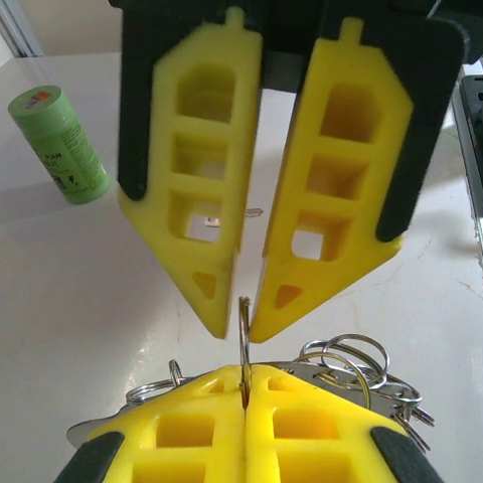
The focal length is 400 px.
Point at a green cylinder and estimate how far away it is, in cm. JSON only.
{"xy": [46, 120], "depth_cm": 33.9}
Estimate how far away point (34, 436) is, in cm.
26.3
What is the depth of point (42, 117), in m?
0.337
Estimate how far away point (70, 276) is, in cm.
34.9
